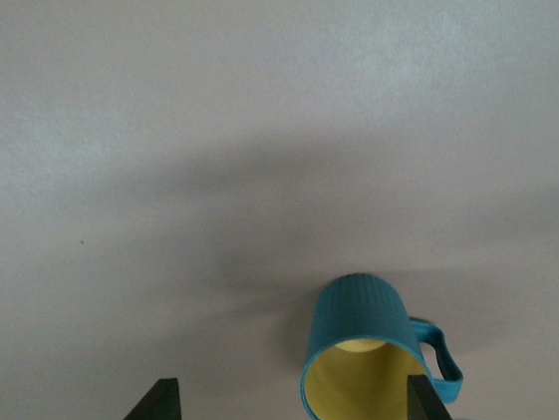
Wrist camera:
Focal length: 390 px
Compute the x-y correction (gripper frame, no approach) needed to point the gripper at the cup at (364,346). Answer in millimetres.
Right by 50 mm; down by 54 mm.
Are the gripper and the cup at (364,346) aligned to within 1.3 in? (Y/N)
N
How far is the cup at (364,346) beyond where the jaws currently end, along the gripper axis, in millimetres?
171 mm.
